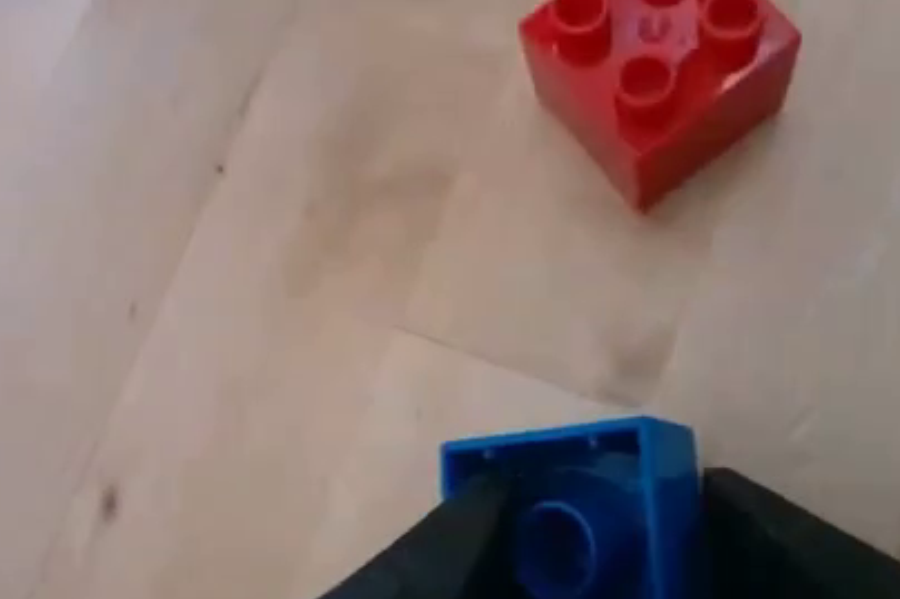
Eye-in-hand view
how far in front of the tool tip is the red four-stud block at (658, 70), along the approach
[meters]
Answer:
0.006
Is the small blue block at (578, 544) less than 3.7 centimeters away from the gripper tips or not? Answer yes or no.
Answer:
Yes.
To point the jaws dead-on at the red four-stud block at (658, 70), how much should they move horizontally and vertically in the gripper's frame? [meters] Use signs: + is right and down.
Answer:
0.005, -0.062
